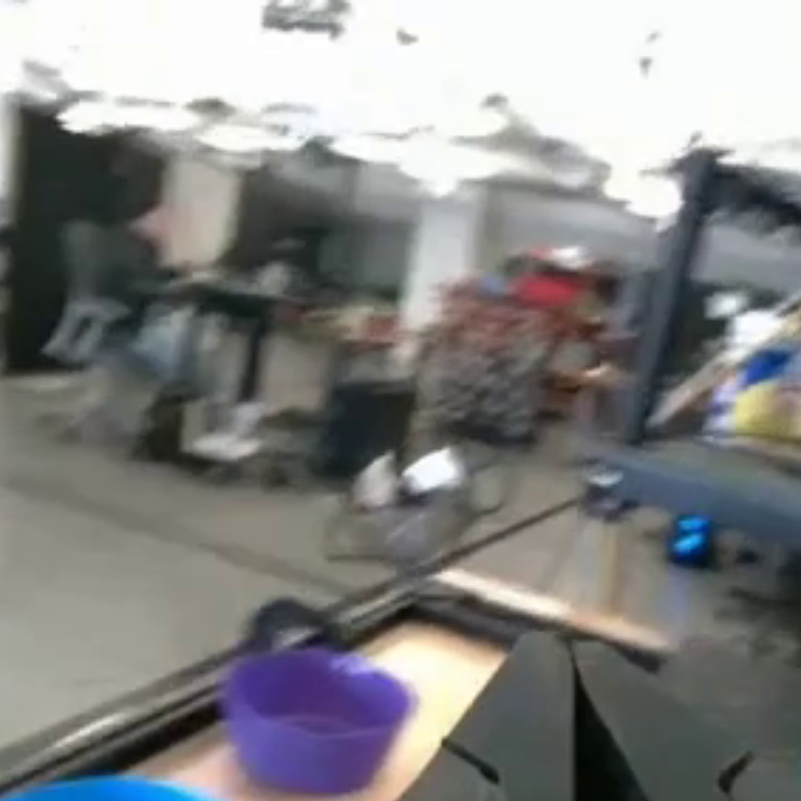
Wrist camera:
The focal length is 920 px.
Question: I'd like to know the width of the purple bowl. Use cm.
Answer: 9.6

